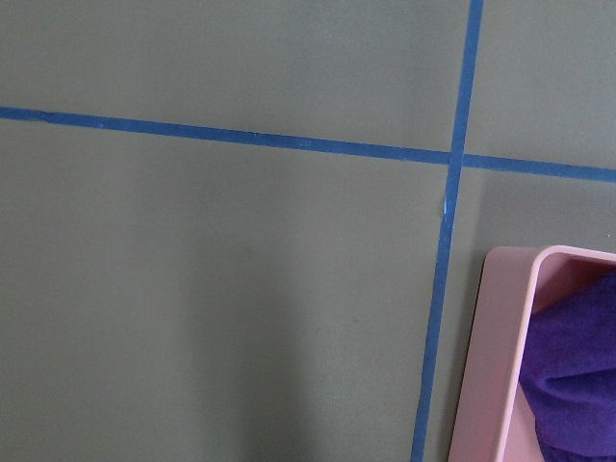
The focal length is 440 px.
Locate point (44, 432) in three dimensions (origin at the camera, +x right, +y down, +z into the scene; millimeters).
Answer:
(-229, 176, 384)

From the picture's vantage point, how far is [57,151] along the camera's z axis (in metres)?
0.37

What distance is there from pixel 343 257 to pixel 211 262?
4.28 inches

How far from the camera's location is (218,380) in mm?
374

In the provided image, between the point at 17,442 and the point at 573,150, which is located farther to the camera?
the point at 17,442

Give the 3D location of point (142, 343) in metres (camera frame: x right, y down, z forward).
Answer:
(-0.140, 0.096, 0.374)

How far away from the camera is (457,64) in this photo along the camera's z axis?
350mm

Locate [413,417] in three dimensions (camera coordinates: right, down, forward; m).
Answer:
(0.086, 0.156, 0.369)

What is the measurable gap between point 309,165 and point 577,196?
0.21 m

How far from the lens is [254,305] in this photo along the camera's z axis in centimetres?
36.8

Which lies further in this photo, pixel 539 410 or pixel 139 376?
pixel 139 376

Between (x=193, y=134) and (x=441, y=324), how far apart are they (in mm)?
254

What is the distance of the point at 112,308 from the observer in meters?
0.37

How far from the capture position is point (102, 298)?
37.3cm

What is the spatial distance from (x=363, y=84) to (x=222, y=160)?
128 mm

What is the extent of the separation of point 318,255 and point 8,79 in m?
0.29

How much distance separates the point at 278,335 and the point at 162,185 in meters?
0.16

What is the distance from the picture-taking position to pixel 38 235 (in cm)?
37.2

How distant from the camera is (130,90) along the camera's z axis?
0.36 m

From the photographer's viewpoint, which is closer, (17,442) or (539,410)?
(539,410)

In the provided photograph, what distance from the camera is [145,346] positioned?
1.229 ft
